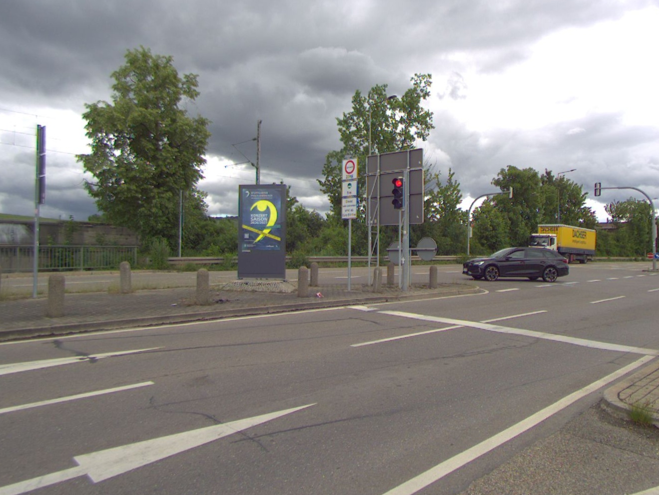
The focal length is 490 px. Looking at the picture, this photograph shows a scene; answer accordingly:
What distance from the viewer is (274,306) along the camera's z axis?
419 inches

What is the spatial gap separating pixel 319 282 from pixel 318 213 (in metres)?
42.0

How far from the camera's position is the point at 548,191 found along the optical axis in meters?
57.4

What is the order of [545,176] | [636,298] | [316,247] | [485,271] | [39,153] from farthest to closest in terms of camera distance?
[545,176], [316,247], [485,271], [636,298], [39,153]

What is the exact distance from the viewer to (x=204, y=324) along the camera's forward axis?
8566 mm

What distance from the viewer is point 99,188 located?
79.9 ft

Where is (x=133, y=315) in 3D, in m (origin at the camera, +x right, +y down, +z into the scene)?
(-3.37, 1.14, 8.71)

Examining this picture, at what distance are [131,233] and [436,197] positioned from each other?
2691cm

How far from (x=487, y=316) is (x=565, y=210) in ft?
201

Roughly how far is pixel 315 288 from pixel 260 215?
2918mm

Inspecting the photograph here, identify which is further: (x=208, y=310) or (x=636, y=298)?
(x=636, y=298)

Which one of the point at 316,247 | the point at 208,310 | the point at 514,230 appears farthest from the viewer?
the point at 514,230

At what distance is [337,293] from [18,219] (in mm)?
21136

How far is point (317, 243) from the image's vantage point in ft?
111

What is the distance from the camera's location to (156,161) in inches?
946

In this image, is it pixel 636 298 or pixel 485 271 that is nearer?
pixel 636 298

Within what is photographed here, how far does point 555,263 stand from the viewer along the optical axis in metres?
21.2

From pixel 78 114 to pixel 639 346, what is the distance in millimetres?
23613

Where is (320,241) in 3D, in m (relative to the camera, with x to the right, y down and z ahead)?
(-0.59, -0.39, 33.63)

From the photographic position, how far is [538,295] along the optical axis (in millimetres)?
14051

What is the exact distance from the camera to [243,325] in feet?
28.0

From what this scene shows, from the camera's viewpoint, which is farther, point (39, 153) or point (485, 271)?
point (485, 271)

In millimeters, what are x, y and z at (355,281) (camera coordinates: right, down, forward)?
(866, 1084, 16564)
